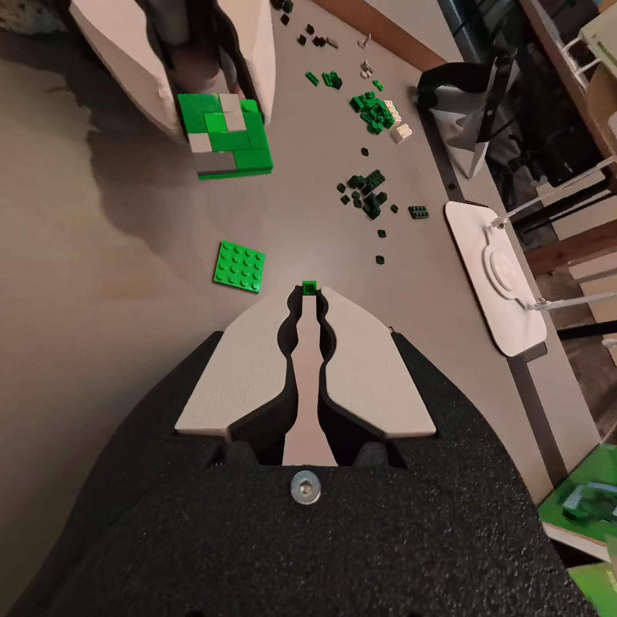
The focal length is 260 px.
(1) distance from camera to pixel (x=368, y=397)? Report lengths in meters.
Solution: 0.071 meters
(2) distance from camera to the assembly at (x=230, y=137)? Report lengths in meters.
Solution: 0.109 meters
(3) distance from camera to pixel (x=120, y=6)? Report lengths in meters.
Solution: 0.100 meters
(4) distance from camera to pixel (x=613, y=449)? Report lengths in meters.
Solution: 0.366 meters
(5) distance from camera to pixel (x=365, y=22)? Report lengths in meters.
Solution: 0.383 meters
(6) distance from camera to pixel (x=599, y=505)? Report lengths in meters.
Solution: 0.257 meters
